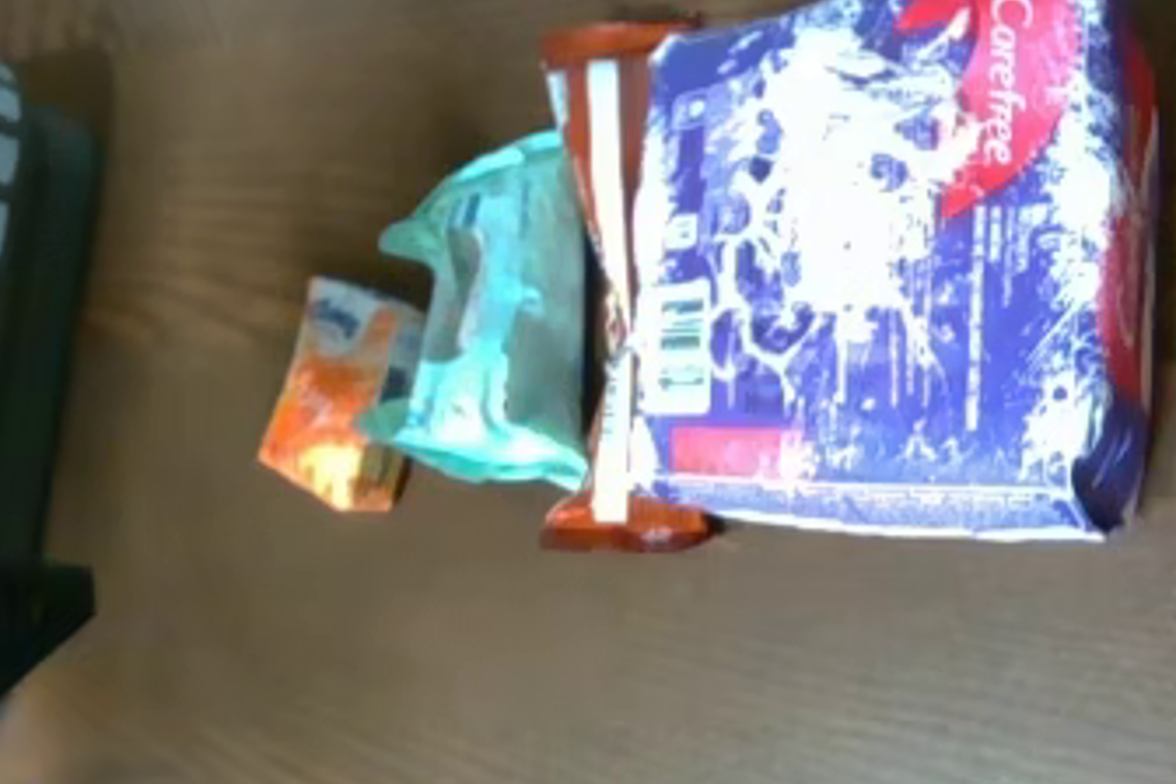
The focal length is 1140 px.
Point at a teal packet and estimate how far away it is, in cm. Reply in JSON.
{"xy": [484, 418], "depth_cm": 33.8}
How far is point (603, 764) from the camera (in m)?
0.35
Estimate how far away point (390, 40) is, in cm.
45.0
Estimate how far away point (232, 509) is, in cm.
47.0
